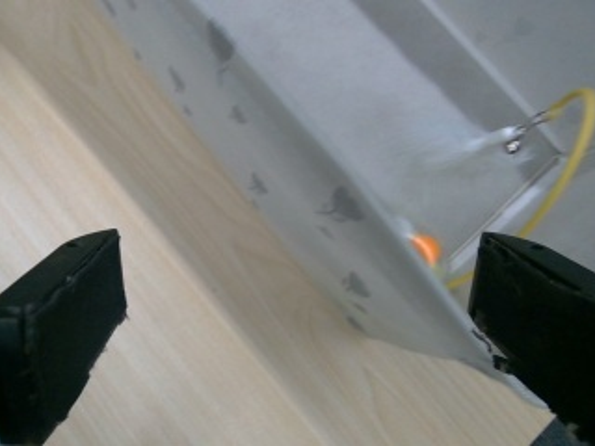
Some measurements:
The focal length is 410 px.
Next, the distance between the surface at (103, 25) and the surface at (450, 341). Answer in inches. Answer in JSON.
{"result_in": 15.8}
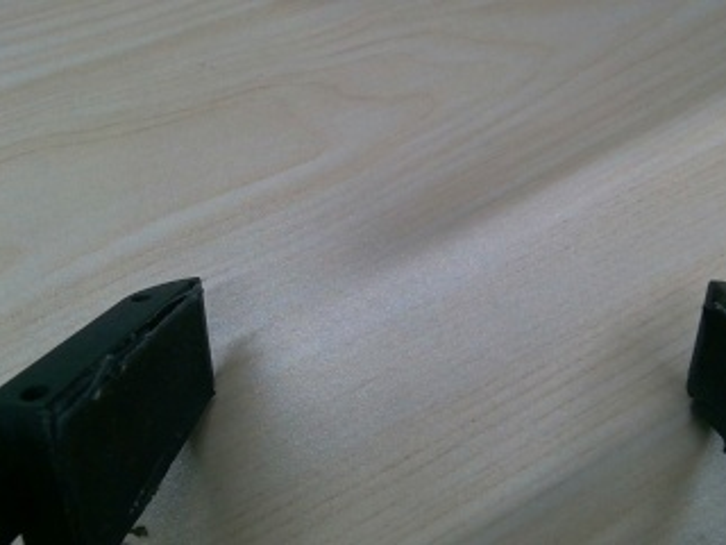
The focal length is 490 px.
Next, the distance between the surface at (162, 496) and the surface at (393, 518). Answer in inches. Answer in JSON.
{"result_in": 1.7}
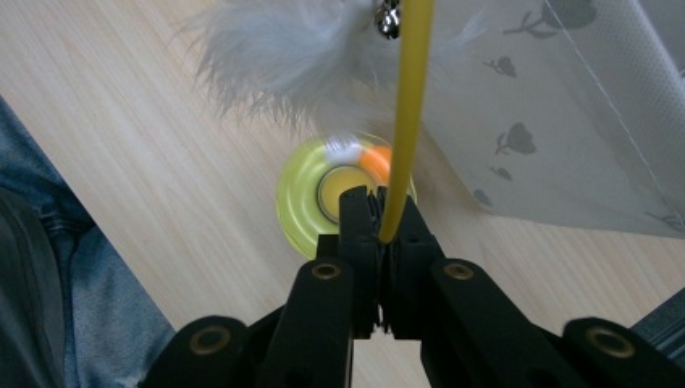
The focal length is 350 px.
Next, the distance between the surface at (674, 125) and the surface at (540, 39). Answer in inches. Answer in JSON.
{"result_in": 2.2}
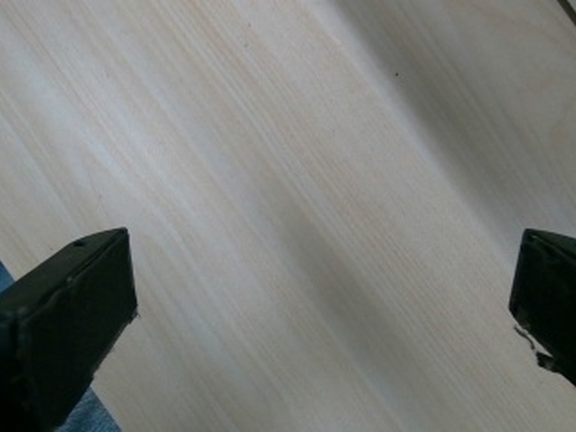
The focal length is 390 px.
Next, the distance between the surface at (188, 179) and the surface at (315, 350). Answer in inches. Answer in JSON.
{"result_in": 3.8}
